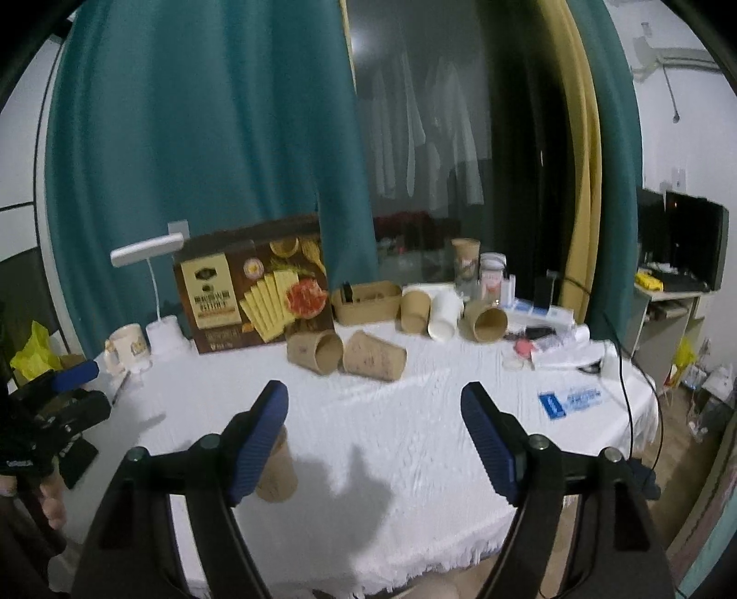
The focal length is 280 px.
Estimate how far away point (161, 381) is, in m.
0.457
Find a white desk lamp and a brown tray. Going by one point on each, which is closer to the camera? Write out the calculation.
White desk lamp: pixel (165, 333), depth ≈ 54.7 cm
Brown tray: pixel (374, 302), depth ≈ 62.3 cm
Depths: 54.7 < 62.3
Closer: white desk lamp
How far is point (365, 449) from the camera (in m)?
0.318
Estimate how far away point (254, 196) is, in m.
0.586
